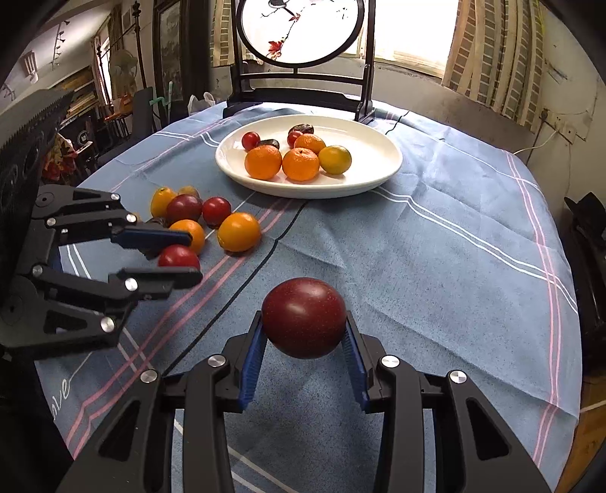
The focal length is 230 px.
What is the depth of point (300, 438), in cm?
11.1
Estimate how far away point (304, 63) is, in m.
0.386
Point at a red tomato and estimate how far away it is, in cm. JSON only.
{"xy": [216, 210], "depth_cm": 21.8}
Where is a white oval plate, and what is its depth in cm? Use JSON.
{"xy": [378, 151], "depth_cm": 31.3}
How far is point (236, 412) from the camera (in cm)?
6.5
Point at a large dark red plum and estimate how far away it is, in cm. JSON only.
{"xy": [303, 318], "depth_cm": 9.8}
